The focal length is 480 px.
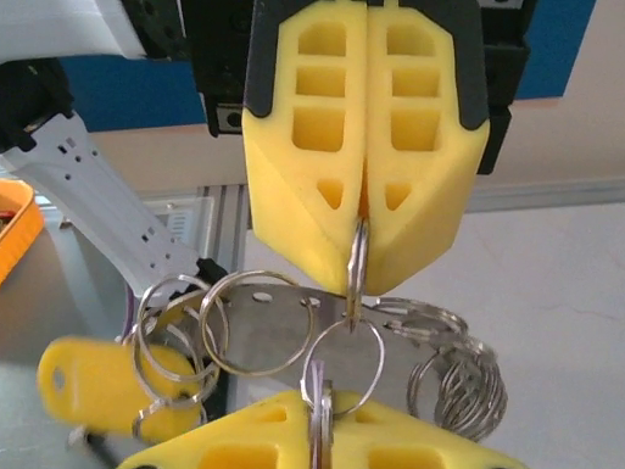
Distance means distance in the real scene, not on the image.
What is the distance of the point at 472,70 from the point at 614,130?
0.82m

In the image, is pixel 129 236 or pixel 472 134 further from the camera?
pixel 129 236

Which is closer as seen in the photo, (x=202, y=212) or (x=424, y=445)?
(x=424, y=445)

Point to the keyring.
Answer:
[381, 358]

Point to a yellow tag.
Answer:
(98, 384)

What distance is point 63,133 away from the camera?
1.307 ft

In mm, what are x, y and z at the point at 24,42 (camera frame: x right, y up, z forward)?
(-176, 117, 293)

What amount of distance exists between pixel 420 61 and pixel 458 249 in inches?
24.56

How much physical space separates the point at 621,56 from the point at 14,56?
744 millimetres

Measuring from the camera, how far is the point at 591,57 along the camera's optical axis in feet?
2.22

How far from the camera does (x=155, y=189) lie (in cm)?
81.5

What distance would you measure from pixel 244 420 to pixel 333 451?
1.6cm

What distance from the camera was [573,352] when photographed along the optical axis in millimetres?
572

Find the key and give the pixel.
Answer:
(318, 394)

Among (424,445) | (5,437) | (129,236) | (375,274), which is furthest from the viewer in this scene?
(5,437)

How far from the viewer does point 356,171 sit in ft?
0.30

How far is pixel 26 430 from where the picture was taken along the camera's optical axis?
21.47 inches

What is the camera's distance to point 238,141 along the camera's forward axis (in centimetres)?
75.3

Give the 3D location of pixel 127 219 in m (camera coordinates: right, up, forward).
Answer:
(-0.172, 0.013, 0.445)

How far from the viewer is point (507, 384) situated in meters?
0.55
